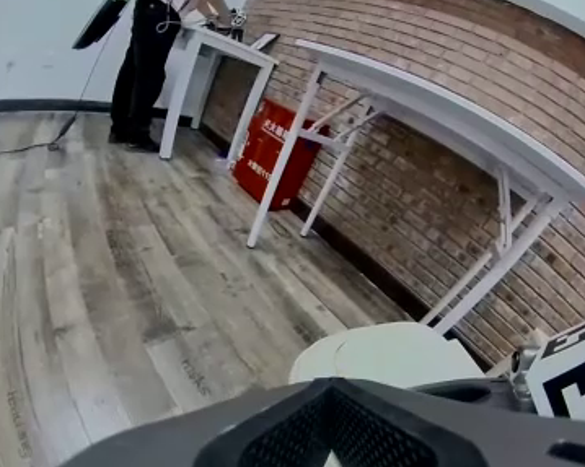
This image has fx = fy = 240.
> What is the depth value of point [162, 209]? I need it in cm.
It's 99.4 cm away.
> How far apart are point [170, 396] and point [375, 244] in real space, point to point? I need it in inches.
Roughly 39.6 in in a straight line.
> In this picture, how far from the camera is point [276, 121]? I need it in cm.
Somewhere near 122.0 cm.
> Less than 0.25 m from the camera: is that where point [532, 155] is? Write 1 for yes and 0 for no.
0
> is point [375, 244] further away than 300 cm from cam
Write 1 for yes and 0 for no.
0
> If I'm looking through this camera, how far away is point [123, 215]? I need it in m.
Maybe 0.865 m.
